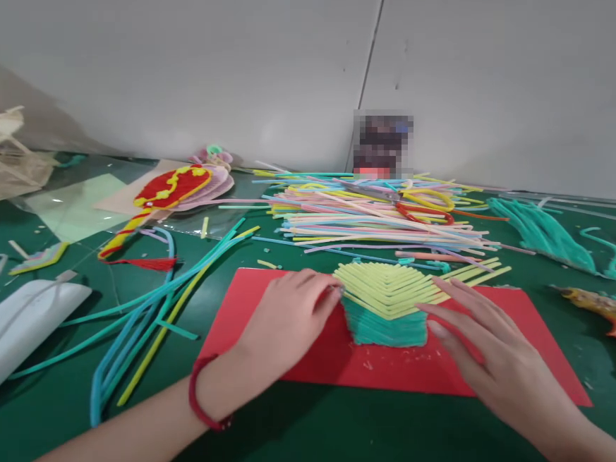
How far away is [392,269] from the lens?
300mm

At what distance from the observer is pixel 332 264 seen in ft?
1.045

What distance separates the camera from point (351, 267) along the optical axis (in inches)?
11.86

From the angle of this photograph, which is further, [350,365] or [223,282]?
[223,282]

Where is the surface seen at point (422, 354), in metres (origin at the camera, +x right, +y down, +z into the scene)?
(0.126, 0.179, 0.231)

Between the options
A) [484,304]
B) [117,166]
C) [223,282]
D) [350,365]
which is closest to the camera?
[484,304]

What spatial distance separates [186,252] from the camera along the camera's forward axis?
344 mm

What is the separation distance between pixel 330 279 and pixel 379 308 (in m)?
0.088

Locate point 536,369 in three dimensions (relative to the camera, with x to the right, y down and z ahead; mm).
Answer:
(169, 136, 153)

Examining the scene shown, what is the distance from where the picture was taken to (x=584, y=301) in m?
0.267

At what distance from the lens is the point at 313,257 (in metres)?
0.331

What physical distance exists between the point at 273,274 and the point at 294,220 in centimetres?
12.0

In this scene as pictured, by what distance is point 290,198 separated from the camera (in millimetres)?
372

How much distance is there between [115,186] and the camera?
46.0cm

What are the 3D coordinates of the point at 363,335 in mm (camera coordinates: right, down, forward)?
(63, 156, 243)

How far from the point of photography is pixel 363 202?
1.205 feet

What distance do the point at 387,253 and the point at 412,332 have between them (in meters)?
0.140

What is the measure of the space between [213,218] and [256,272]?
0.552 feet

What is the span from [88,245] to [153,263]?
0.122 m

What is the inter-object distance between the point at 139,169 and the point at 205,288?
0.421 meters

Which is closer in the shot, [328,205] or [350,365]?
[350,365]

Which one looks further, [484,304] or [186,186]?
[186,186]

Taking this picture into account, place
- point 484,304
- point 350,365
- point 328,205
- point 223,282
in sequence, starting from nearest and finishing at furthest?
point 484,304, point 350,365, point 223,282, point 328,205
